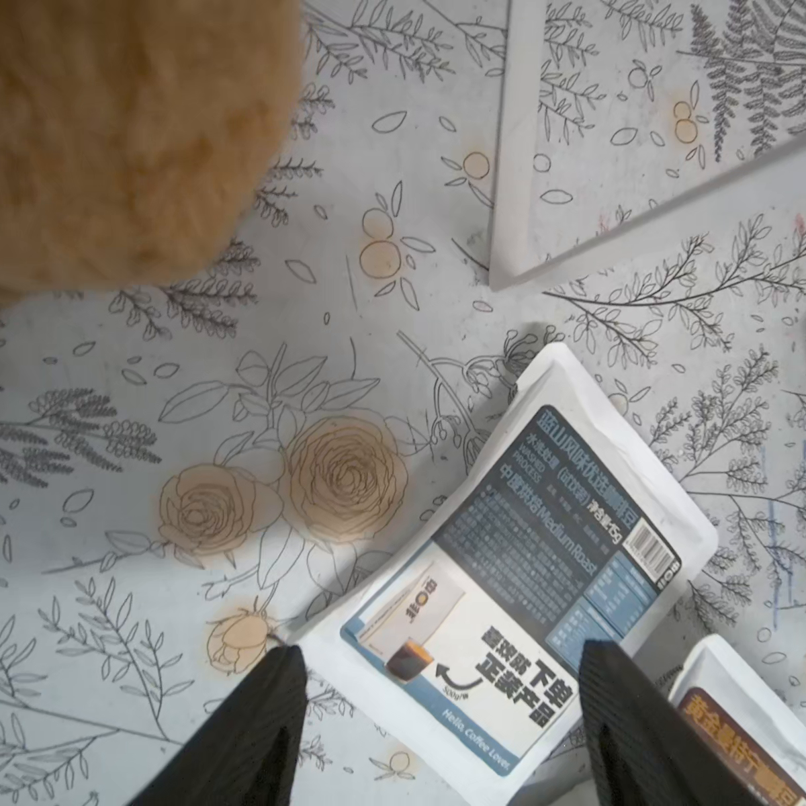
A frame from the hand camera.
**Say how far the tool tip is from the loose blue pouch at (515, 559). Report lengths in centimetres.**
~5.8 centimeters

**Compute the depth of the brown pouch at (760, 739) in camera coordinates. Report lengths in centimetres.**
~15.0 centimeters

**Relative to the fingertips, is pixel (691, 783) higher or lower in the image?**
Lower

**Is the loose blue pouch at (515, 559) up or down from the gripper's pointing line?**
Down

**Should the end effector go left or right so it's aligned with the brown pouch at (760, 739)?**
Right

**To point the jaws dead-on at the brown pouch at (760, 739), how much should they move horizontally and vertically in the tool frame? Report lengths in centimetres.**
10.7 centimeters right; 7.2 centimeters down

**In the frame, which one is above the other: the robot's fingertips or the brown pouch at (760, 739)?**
The robot's fingertips

